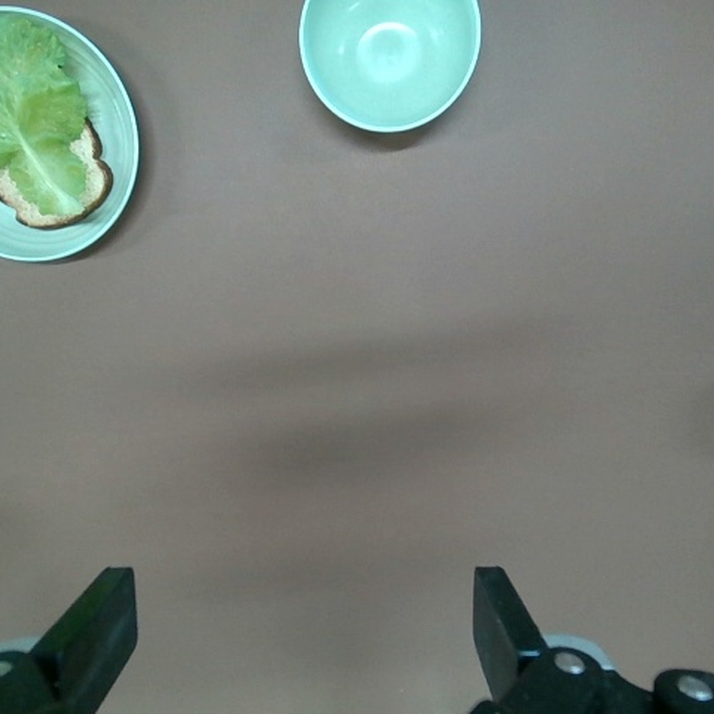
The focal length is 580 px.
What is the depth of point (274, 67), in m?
0.481
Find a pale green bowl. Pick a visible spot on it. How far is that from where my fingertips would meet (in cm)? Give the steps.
Where the fingertips would meet: at (306, 581), depth ≈ 16.4 cm
Pale green bowl: at (388, 63), depth ≈ 46.8 cm
Ahead = object depth - fingertip depth = 46.8 - 16.4 = 30.4 cm
Right of the fingertips ≈ 4.8 cm
Down from the fingertips ≈ -30.7 cm
Straight-line distance = √(ahead² + right² + down²) = √(30.4² + 4.8² + (-30.7)²) = 43.5 cm
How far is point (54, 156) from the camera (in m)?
0.471
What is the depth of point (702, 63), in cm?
47.4
